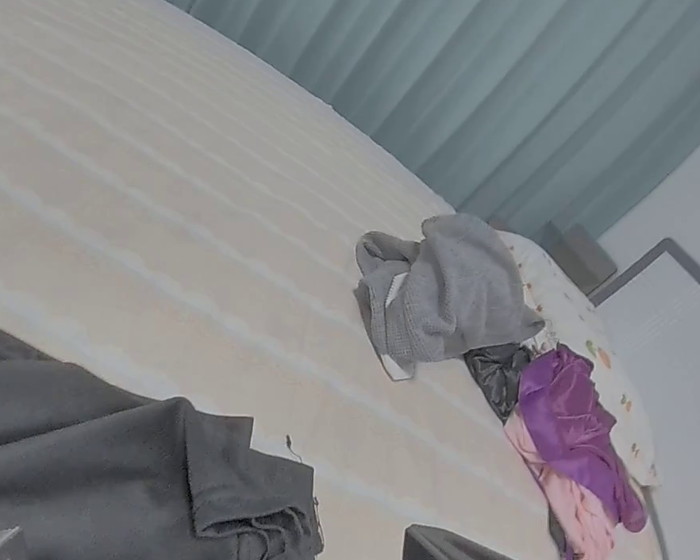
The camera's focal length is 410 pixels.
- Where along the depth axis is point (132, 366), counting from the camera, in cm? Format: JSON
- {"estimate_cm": 19.4}
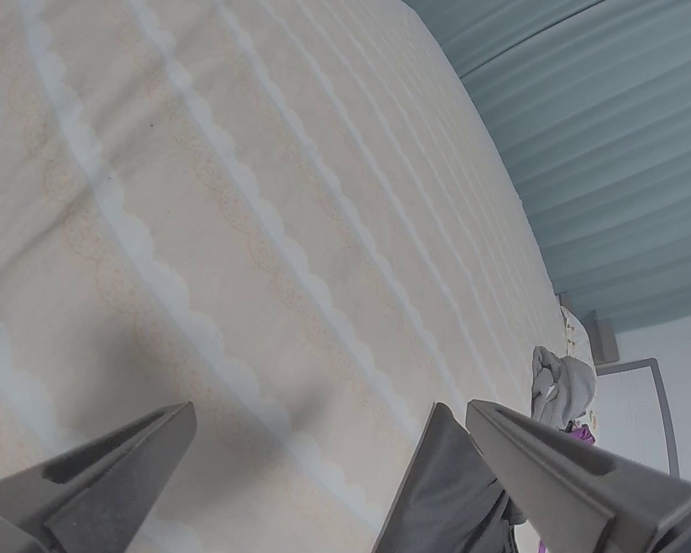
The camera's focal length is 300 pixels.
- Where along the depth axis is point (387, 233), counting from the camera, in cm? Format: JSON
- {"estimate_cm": 27.2}
